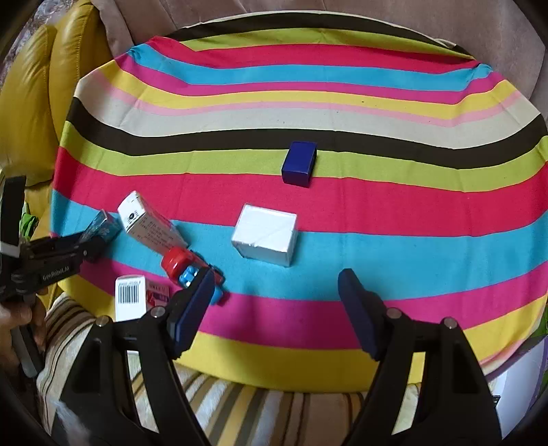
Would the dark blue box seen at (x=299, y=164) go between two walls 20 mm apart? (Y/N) N
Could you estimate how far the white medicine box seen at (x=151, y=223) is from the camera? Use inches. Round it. It's roughly 6 in from the lens.
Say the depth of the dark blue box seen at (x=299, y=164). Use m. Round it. Looks like 0.21 m.
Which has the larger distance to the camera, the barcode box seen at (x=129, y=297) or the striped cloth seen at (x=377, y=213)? The striped cloth, I'd say.
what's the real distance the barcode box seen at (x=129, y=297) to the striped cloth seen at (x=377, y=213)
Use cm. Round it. Straight line: 25 cm.
